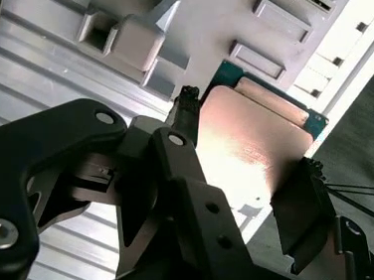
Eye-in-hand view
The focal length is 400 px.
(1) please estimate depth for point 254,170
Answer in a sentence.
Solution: The distance between the lens and point 254,170 is 148 millimetres.
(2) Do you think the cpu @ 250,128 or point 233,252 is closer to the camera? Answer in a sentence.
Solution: Between the cpu @ 250,128 and point 233,252, the one that comes first in depth is point 233,252.
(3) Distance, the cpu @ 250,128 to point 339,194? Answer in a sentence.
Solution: A straight line from the cpu @ 250,128 to point 339,194 would be 1220 millimetres long.
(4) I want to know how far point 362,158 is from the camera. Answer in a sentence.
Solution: The image puts point 362,158 at a depth of 1369 millimetres.
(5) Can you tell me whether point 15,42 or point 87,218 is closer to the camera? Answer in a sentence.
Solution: When point 15,42 and point 87,218 are compared by distance to the camera, the closer is point 15,42.
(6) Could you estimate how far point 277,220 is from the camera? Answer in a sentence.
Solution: From the lens, point 277,220 is about 144 millimetres away.
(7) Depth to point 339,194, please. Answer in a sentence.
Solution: The distance from the camera to point 339,194 is 1249 millimetres.
